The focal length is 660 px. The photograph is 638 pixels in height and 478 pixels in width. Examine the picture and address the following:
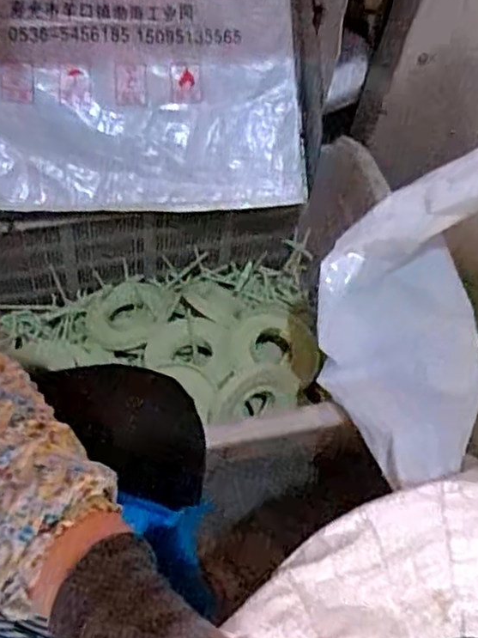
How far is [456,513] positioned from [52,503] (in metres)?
0.317

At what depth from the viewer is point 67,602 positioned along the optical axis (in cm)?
31.0

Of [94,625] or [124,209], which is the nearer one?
[94,625]

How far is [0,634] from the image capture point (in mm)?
453

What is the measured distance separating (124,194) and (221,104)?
197 millimetres

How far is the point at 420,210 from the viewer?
696 mm

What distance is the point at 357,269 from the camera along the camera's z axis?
2.454 ft

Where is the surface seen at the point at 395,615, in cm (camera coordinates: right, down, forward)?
(11.3, 21.9, 51.0)

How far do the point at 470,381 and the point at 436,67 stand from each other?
16.76 inches

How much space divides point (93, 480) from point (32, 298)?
0.725m

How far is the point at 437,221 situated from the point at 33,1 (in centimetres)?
63.1

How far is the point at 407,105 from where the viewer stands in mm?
952

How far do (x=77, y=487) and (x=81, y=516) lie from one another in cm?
1.5

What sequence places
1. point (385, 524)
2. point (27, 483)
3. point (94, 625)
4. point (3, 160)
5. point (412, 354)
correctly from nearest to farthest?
point (94, 625)
point (27, 483)
point (385, 524)
point (412, 354)
point (3, 160)

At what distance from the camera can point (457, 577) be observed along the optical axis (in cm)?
53.2

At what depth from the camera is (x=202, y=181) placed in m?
0.939

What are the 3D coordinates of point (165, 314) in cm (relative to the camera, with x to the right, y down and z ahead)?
(-12.1, -0.8, 104.8)

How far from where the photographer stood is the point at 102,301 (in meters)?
1.039

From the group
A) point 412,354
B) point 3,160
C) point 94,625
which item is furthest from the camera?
point 3,160

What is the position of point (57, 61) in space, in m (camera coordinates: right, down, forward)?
(-0.258, -0.366, 0.904)

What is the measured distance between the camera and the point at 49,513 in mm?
329

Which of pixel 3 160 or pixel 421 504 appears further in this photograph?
pixel 3 160

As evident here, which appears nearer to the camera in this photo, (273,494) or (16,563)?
(16,563)
